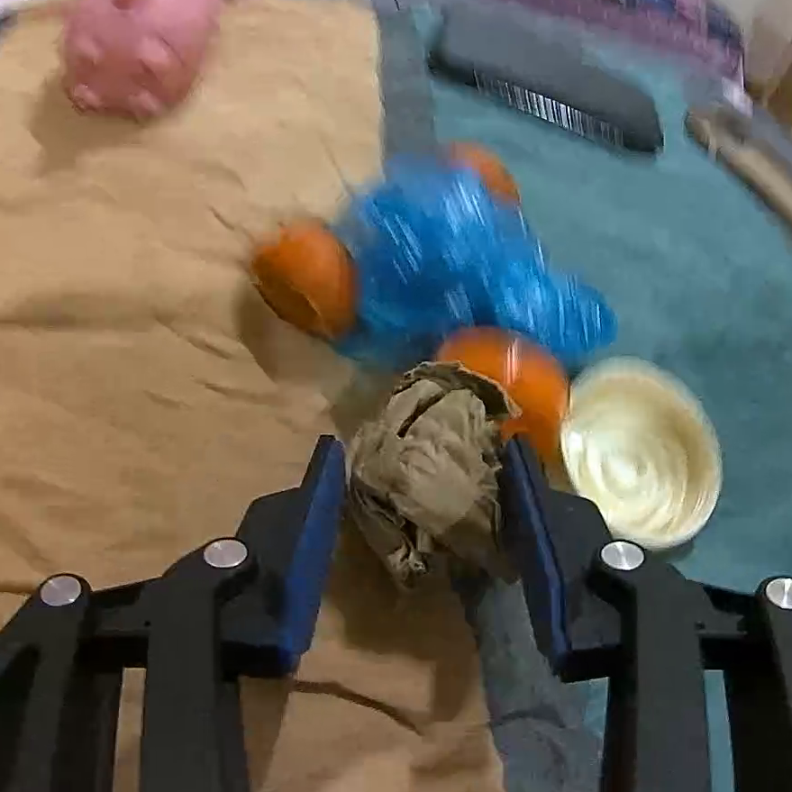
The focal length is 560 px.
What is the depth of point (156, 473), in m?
0.122
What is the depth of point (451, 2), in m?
0.359
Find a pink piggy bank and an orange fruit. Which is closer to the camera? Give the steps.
Pink piggy bank: pixel (143, 20), depth ≈ 18.1 cm
Orange fruit: pixel (304, 272), depth ≈ 15.0 cm
Depths: 15.0 < 18.1
Closer to the camera: orange fruit
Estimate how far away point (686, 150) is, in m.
0.332
